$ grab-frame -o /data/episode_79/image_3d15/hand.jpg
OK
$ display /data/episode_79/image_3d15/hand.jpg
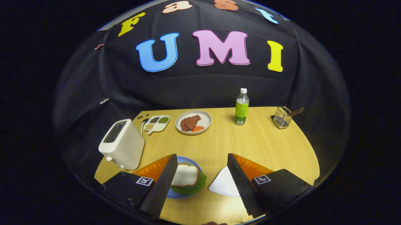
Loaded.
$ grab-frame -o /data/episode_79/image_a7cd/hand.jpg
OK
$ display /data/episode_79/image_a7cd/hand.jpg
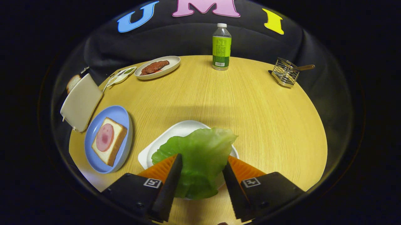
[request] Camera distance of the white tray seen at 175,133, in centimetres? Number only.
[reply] 17.9
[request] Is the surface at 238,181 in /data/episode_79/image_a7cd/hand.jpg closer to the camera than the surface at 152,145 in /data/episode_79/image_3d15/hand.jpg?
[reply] Yes.
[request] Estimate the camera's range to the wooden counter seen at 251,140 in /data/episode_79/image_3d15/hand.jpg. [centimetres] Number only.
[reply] 41.3
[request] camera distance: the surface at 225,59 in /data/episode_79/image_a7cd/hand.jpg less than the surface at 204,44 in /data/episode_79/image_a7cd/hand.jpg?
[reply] Yes.
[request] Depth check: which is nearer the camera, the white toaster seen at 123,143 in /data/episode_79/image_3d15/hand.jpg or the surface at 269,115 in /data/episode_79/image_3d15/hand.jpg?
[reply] white toaster seen at 123,143 in /data/episode_79/image_3d15/hand.jpg
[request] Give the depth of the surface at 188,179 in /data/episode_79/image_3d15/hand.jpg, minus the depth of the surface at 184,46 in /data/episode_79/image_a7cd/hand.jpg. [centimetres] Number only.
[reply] -17.0
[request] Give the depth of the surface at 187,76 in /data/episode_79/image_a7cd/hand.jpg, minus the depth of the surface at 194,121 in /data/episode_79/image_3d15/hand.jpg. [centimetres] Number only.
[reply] -23.3
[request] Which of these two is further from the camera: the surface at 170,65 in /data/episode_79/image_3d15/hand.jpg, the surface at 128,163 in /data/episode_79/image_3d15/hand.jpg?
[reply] surface at 170,65 in /data/episode_79/image_3d15/hand.jpg
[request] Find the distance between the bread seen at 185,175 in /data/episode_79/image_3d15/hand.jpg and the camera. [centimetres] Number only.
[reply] 28.4
